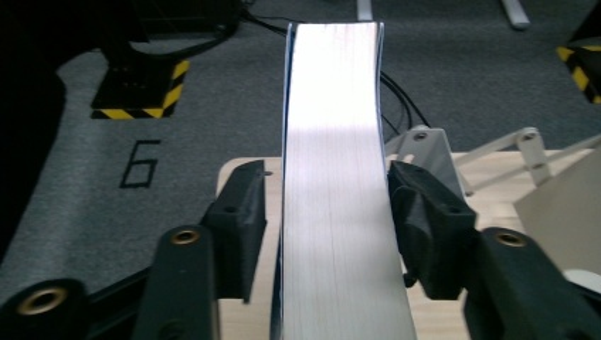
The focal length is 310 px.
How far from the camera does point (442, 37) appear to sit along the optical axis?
144.9 centimetres

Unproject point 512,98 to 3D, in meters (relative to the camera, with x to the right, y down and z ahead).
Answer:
(0.865, -0.292, 1.242)

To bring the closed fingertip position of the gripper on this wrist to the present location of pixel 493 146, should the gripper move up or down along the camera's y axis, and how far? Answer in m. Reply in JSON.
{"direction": "up", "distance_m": 0.025}

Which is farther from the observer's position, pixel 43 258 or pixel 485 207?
pixel 43 258

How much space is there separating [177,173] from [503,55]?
1.476 m

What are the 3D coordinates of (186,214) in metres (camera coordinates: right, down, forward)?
(-0.378, 0.148, 1.023)

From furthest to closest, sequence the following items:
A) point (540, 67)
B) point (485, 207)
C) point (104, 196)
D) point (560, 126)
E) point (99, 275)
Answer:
1. point (540, 67)
2. point (560, 126)
3. point (104, 196)
4. point (99, 275)
5. point (485, 207)

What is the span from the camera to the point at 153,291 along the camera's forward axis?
5.4cm

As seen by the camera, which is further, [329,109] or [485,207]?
[485,207]

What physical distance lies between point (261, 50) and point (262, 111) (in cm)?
37.9

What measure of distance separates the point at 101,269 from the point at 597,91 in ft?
6.329

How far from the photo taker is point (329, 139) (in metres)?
0.097

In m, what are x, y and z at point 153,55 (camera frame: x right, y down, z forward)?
(-0.650, -0.509, 1.362)

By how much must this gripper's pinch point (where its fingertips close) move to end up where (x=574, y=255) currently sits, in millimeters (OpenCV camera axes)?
(223, 65, 144)

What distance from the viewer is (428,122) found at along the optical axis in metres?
1.194

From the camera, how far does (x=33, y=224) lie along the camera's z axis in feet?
3.343

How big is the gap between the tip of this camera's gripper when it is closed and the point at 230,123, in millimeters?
1156

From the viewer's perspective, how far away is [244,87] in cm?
132.2

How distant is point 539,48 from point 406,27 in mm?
597

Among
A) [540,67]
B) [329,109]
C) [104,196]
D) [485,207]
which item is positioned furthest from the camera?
[540,67]

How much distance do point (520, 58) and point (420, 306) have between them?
150.8cm

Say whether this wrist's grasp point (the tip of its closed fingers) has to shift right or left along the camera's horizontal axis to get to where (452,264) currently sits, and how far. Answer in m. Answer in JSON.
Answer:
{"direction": "right", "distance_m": 0.027}

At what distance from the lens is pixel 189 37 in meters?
1.477

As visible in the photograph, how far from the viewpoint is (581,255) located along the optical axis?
252 millimetres

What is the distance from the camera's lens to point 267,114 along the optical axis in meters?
1.240

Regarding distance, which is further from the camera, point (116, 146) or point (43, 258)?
point (116, 146)

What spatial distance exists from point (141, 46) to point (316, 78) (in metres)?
1.650
